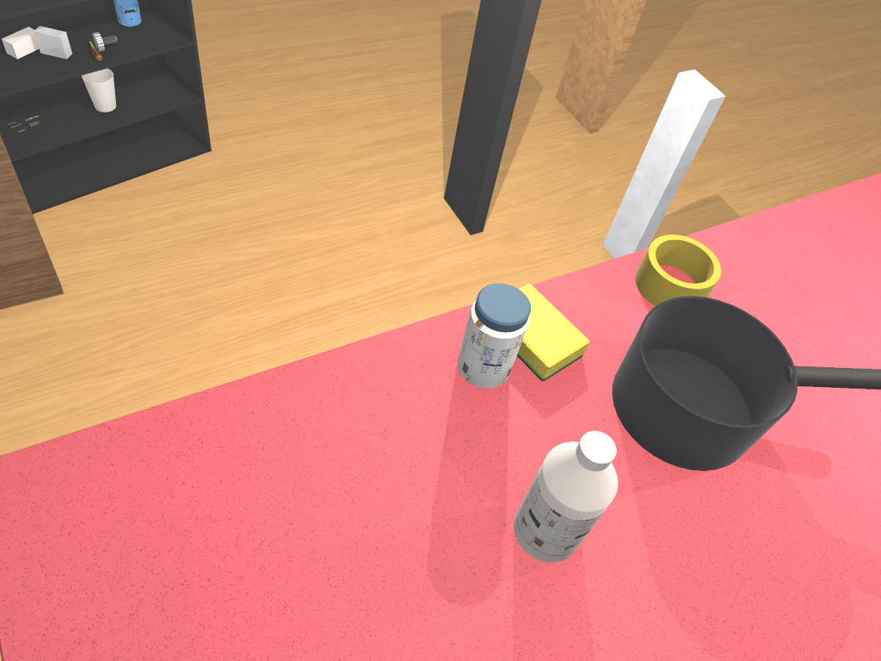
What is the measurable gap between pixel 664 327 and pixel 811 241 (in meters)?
0.370

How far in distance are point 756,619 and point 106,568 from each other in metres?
0.599

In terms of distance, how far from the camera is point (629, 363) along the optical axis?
0.776m

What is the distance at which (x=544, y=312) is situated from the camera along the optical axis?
84.8 centimetres

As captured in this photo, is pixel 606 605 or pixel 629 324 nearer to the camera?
pixel 606 605

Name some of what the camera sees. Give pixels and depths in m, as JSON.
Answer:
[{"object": "jar", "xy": [493, 335], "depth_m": 0.728}, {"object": "sponge", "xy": [549, 338], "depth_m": 0.824}]

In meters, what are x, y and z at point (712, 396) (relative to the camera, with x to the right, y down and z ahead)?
(0.317, 0.076, 0.839)

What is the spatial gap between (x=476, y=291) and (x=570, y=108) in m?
1.066

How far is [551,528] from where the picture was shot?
2.094 ft

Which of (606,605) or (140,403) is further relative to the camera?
(140,403)

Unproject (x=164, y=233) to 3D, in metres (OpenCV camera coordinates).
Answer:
(-0.821, -0.287, 2.142)

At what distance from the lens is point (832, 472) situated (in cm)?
80.1

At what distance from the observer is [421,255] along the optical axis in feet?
7.326

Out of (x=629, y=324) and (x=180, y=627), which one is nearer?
(x=180, y=627)

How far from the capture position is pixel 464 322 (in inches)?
33.92

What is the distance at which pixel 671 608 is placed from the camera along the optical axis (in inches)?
26.75

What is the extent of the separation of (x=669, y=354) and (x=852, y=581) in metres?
0.300

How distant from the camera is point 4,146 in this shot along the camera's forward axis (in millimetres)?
1579
